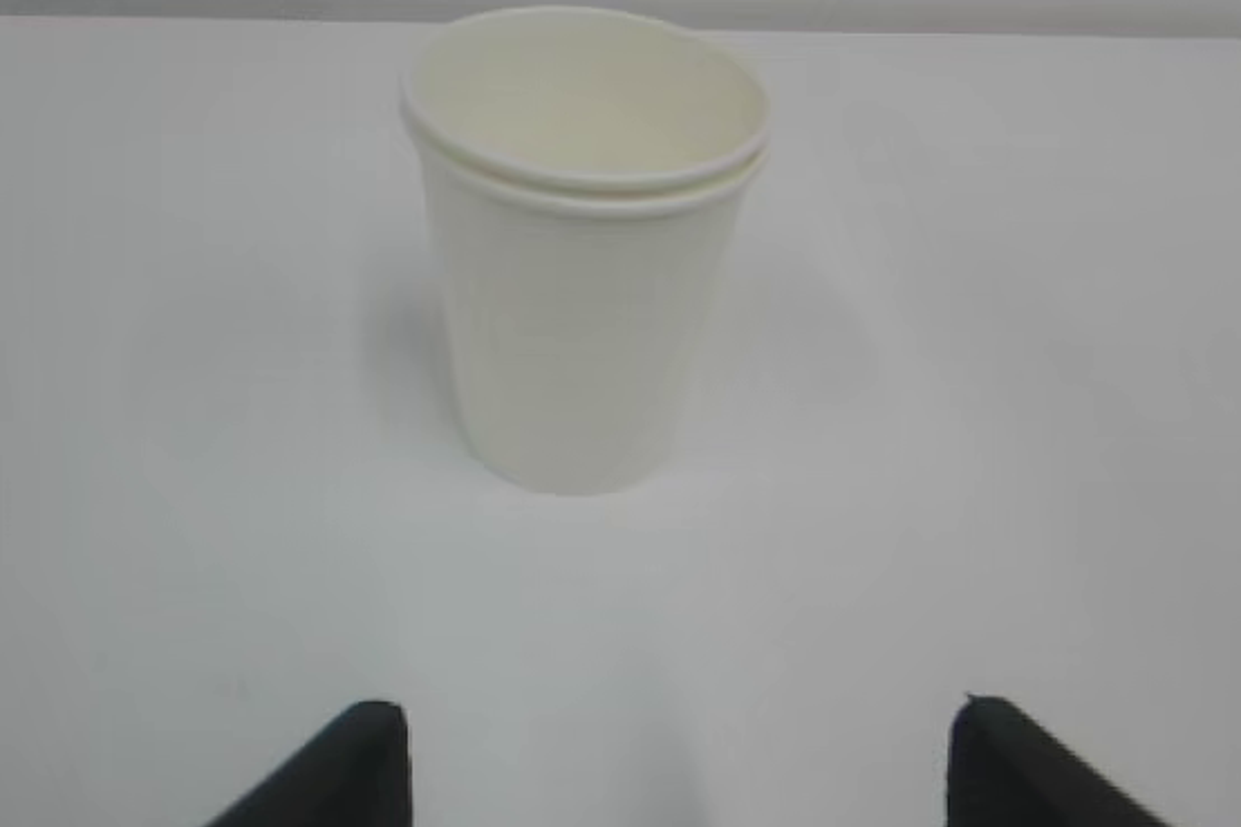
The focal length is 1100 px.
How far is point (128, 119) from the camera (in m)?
0.35
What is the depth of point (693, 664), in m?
0.23
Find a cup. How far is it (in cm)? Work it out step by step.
Position in the image: (585, 247)
Edges: (423, 197), (712, 294)
Apparent size = sqrt((712 - 423)^2 + (294 - 197)^2) = 305 px
Physical size: about 6.2 cm
Depth = focal length * physical size / apparent size = 1100 * 6.2 / 305 = 22.4 cm
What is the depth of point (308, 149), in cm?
35.3
